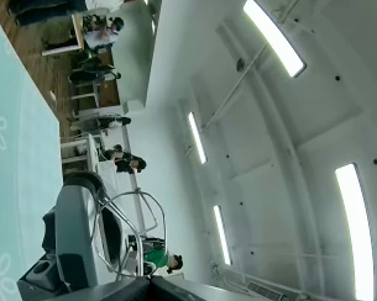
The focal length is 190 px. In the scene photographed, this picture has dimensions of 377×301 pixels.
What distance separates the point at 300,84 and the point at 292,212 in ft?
6.067

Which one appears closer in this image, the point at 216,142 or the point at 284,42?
the point at 284,42

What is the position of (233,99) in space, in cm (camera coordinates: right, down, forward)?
(90.8, -101.6, 378.7)

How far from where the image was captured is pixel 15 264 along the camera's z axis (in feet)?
0.800

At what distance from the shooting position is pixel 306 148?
8.744 feet

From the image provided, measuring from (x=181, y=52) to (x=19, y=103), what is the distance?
13.451 ft

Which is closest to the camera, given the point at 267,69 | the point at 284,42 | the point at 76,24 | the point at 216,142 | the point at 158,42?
the point at 284,42

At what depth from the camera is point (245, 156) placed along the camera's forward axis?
377.4 cm

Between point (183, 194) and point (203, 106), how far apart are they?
7.125ft

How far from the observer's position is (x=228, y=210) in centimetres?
388.8

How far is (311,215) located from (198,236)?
2.549 meters

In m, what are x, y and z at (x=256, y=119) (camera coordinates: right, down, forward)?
(1.227, -0.582, 3.452)

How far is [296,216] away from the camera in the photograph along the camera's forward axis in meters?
2.597

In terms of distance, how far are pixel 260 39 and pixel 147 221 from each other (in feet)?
13.543

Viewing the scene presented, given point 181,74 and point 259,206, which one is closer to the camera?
point 259,206

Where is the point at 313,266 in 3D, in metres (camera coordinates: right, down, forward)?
(1.936, 1.587, 2.265)

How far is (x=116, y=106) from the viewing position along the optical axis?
453.8cm

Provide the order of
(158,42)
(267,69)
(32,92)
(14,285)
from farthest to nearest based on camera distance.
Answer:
(158,42) → (267,69) → (32,92) → (14,285)

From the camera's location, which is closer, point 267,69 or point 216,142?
point 267,69

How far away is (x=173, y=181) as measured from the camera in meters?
4.410

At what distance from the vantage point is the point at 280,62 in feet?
9.461

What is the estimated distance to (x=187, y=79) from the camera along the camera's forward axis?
15.948 ft

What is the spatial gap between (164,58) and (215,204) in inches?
136.72
